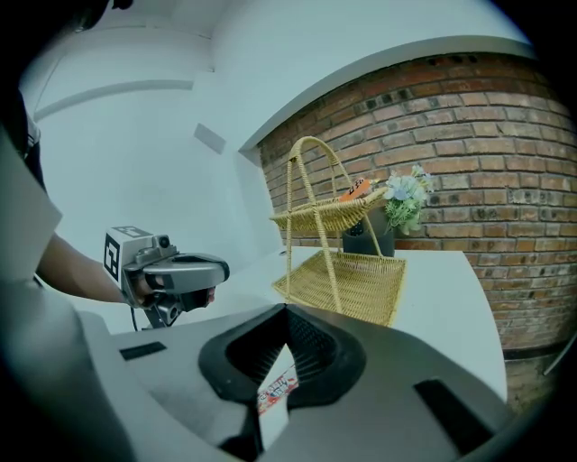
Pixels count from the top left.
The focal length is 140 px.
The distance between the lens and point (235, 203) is 832 mm.
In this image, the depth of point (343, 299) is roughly 263 mm.
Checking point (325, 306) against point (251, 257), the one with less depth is point (325, 306).
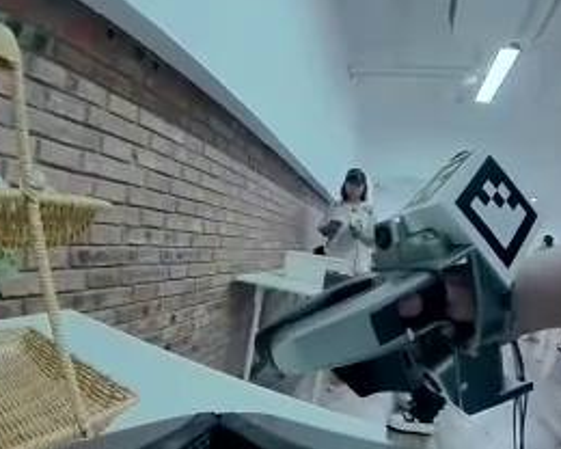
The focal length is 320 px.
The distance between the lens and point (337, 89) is 2840 mm.
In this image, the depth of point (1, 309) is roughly 497 mm.
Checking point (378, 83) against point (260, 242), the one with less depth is point (260, 242).
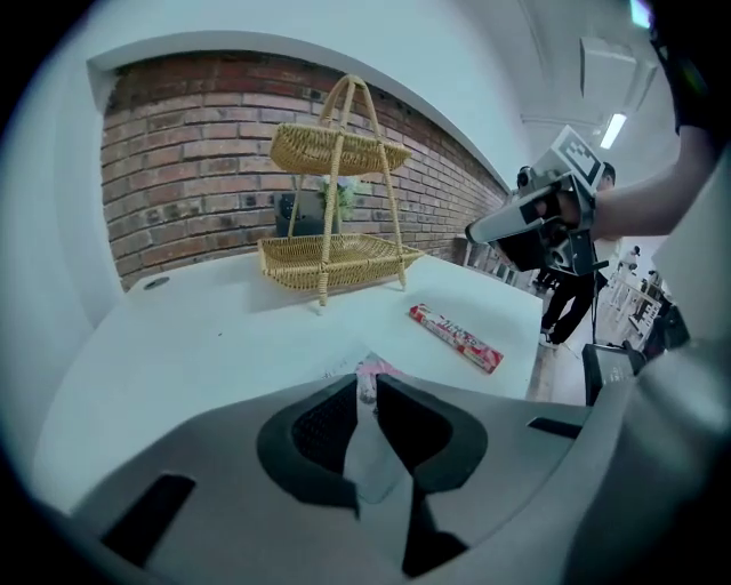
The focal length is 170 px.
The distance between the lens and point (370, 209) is 765 mm.
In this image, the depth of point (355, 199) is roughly 697 mm.
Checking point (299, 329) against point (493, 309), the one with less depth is point (299, 329).
